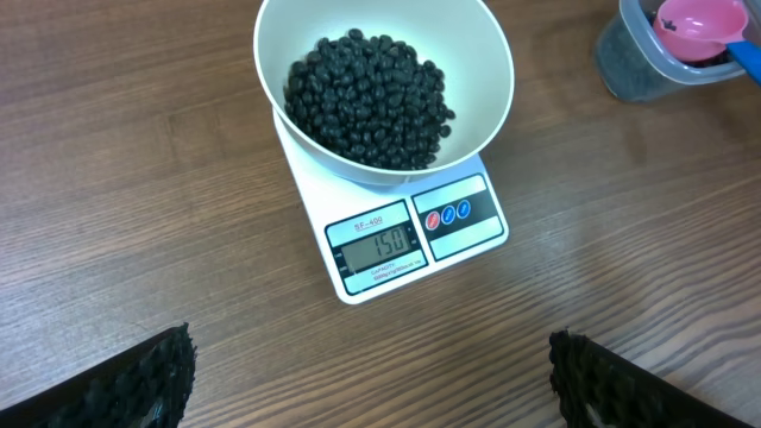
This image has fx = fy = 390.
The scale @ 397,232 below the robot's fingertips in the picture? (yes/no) No.
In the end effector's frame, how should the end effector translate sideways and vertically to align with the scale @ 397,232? 0.5 inches to the right and 2.8 inches down.
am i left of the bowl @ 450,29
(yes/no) Yes.
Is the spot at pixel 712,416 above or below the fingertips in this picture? Below.
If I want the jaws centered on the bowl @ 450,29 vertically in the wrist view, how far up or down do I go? 2.8 inches up.
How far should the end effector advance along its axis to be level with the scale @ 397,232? About 7.5 inches.
